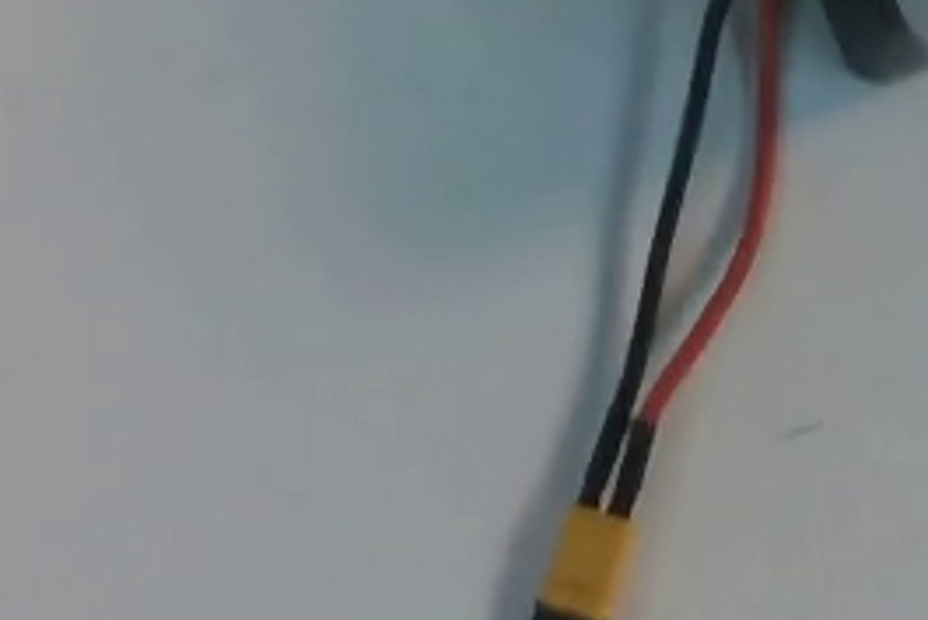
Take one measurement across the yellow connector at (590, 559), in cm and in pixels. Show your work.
Actual size ≈ 1.6 cm
Endpoints: (571, 618), (606, 512)
Size in the image = √((606 − 571)² + (618 − 512)²) = 112 px
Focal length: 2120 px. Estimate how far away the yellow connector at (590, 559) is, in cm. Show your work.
Distance from the camera = focal length × actual size / size in the image = 2120 × 1.6 / 112 = 30.3 cm
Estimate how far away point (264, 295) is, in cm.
31.1
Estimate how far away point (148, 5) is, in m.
0.31
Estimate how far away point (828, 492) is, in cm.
31.7
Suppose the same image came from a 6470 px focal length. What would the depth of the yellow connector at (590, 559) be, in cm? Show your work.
Distance from the camera = focal length × actual size / size in the image = 6470 × 1.6 / 112 = 92.4 cm
